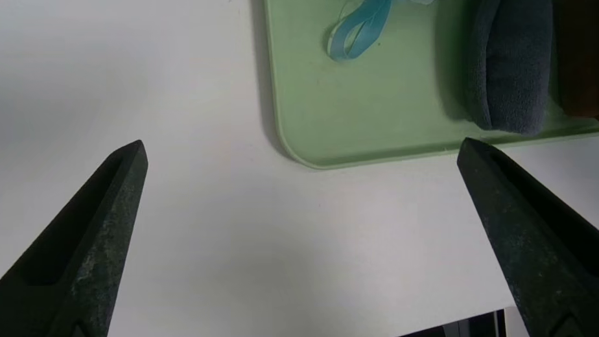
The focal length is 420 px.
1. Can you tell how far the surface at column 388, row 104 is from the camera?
approximately 31.9 cm
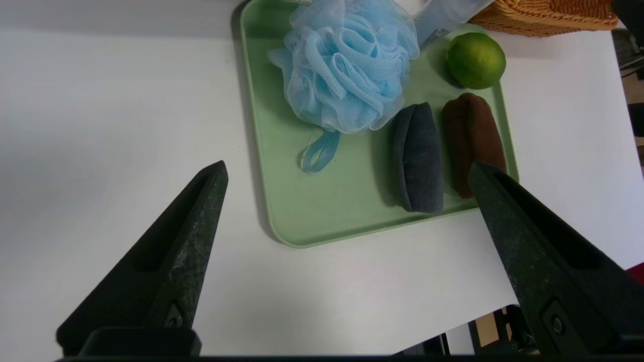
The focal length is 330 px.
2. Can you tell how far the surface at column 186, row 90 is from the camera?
approximately 31.0 cm
